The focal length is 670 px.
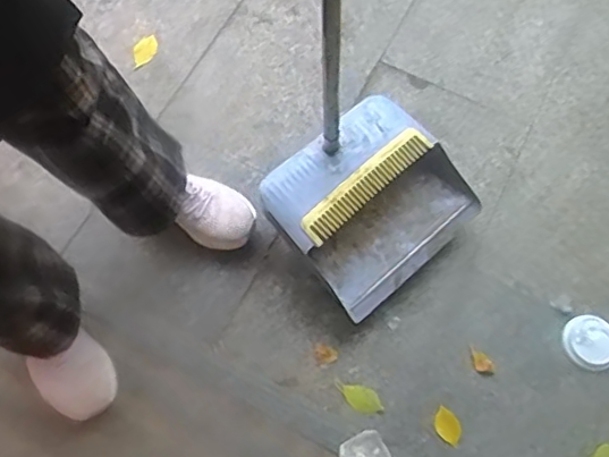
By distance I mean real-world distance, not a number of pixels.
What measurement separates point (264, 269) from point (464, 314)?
1.094 ft

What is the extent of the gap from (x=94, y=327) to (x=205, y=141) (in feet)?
1.217

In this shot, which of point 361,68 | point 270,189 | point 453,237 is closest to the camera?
point 270,189

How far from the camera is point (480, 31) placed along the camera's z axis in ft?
4.235

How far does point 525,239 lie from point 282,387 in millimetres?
480

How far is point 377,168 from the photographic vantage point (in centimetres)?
103.5

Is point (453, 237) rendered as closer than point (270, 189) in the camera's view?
No

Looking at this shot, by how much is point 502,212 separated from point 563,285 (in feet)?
0.507

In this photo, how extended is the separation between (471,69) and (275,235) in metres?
0.509

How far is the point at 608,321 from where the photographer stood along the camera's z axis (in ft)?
3.580

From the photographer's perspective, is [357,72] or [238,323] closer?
[238,323]

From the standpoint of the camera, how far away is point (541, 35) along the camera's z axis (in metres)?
1.304

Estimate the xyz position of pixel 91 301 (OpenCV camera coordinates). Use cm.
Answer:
(-35.2, 11.9, 112.2)

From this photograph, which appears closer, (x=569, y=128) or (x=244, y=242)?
(x=244, y=242)

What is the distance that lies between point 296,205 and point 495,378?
0.409 m

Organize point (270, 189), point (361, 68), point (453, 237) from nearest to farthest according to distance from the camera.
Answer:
point (270, 189), point (453, 237), point (361, 68)

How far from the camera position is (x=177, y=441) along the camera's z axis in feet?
3.414

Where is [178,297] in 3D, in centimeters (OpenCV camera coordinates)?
(-21.0, 11.4, 113.3)

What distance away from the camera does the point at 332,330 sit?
109.5cm

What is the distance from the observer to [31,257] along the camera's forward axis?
0.928 meters

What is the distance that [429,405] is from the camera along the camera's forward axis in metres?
1.042

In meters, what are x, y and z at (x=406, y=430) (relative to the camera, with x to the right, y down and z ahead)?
(0.153, 0.301, 1.033)

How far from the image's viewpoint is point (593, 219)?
3.812 feet
